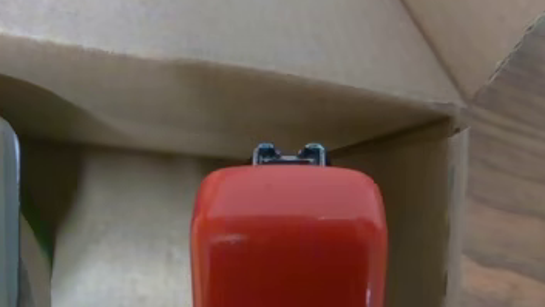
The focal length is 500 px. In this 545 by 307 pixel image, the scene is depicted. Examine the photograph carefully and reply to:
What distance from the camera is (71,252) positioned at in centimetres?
16.2

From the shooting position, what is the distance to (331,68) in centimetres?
8.6

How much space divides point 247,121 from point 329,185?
5.5 cm

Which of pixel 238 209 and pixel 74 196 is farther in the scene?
pixel 74 196

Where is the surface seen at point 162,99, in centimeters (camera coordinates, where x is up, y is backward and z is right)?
(1.1, -10.1, -2.2)

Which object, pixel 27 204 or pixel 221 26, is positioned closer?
pixel 221 26

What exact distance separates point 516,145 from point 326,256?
0.200 m

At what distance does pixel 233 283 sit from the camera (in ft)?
0.185

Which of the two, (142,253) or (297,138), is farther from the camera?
(142,253)

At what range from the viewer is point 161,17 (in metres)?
0.085

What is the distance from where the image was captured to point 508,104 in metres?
0.226

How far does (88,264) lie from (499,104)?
183 mm

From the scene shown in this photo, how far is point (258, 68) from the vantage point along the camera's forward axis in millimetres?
82

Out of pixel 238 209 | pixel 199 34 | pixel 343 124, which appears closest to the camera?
pixel 238 209

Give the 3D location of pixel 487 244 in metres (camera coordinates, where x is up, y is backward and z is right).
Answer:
(-0.040, -0.215, 0.094)

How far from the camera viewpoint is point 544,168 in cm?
22.9

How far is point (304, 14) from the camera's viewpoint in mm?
93

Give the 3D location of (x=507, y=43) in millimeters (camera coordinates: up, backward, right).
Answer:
(18, -84, 39)

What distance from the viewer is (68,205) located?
0.163 meters

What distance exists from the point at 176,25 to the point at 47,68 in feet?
0.074

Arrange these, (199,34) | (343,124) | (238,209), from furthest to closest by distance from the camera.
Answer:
(343,124) > (199,34) > (238,209)

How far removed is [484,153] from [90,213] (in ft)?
0.537
